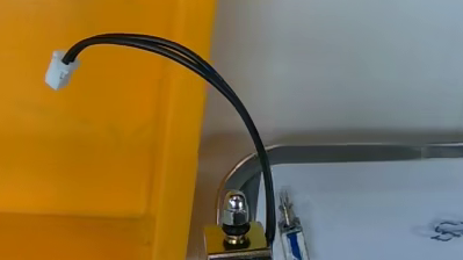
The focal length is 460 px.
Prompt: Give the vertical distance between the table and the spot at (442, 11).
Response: 0.000 m.

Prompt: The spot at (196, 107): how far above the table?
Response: 0.066 m.

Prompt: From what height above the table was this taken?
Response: 0.265 m.

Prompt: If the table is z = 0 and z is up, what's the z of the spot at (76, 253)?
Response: 0.032 m.

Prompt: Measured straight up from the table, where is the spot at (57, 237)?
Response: 0.019 m.

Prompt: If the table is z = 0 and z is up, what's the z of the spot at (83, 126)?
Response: 0.000 m.

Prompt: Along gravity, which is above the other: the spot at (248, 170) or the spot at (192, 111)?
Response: The spot at (192, 111).

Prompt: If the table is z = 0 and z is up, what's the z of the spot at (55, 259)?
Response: 0.037 m.

